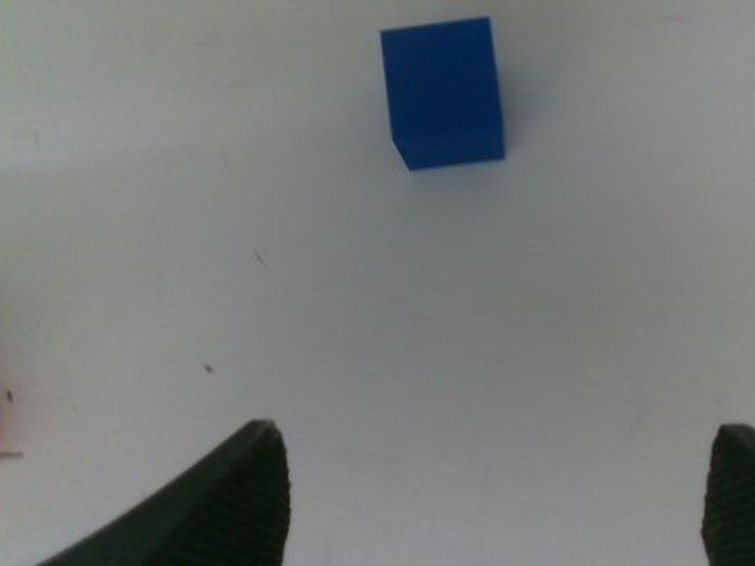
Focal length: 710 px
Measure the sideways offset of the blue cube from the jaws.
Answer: 12mm left
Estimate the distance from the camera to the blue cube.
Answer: 310mm
